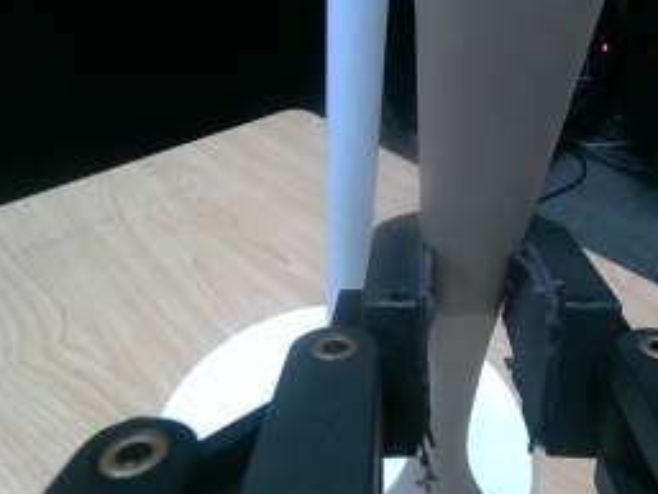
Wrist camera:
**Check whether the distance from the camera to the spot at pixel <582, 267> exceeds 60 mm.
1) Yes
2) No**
1

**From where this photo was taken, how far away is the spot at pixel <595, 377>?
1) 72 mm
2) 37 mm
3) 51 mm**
1

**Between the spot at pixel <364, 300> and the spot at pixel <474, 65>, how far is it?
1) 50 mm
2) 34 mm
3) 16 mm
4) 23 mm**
2

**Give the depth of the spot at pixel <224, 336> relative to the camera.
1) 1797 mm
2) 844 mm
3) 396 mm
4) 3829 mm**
3

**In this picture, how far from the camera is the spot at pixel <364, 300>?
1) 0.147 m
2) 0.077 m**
2

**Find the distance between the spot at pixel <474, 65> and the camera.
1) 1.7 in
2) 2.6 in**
2

